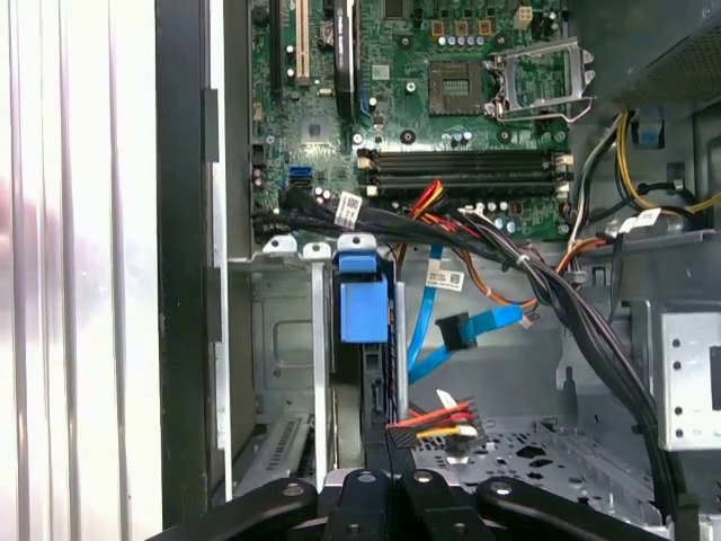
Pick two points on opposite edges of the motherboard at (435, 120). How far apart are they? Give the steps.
Actual size: about 24.1 cm
Endpoints: (252, 120), (568, 120)
Size in pixels = 568 - 252 = 316 px
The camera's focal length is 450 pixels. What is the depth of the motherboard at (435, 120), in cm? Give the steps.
Distance from the camera = focal length * actual size / size in pixels = 450 * 24.1 / 316 = 34.3 cm
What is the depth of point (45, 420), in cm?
35.2
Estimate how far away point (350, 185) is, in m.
0.34
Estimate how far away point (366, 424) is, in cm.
20.1
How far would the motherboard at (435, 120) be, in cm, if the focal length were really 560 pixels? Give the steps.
Distance from the camera = focal length * actual size / size in pixels = 560 * 24.1 / 316 = 42.7 cm
